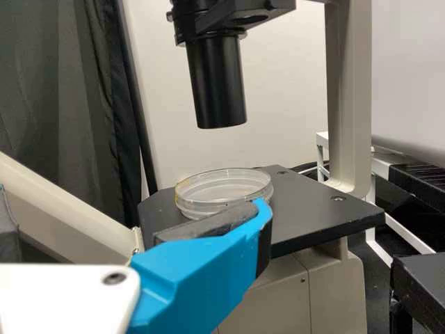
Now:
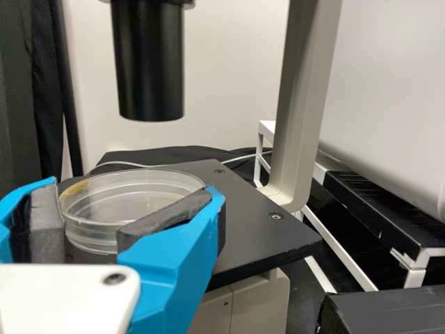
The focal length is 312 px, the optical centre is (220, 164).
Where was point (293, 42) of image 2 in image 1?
[332, 48]
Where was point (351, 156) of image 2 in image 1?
[410, 145]
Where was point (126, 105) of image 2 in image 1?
[202, 118]
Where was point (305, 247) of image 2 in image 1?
[367, 219]
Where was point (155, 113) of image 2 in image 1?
[224, 120]
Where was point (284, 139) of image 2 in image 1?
[338, 133]
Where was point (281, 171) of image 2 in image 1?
[339, 164]
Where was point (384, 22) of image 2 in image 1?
[417, 17]
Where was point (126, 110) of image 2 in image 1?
[203, 122]
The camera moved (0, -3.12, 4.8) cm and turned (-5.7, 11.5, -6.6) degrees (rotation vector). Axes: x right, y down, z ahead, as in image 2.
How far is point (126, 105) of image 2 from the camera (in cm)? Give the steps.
In image 1: (202, 118)
Lens distortion: small
Corrected for the turn = (202, 118) rotated by (5.7, -11.5, 6.6) degrees = (144, 78)
Shift in y = 78 - 105 = -27 px
Pixels from centre = 78 - 164 = -86 px
Depth = (focal length * move down - pixels from centre * move ahead) / shift = (312 * (-3.12) - (-86) * 4.8) / (-27) = (-973.44 - (-412.8)) / (-27) = -560.64 / (-27) = 20.8 cm
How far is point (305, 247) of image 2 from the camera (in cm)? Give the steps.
In image 1: (367, 219)
Lens distortion: small
Corrected for the turn = (367, 219) rotated by (5.7, -11.5, 6.6) degrees = (290, 197)
Shift in y = 197 - 247 = -50 px
Pixels from centre = 197 - 164 = 33 px
Depth = (focal length * move down - pixels from centre * move ahead) / shift = (312 * (-3.12) - 33 * 4.8) / (-50) = (-973.44 - 158.4) / (-50) = -1131.84 / (-50) = 22.6 cm
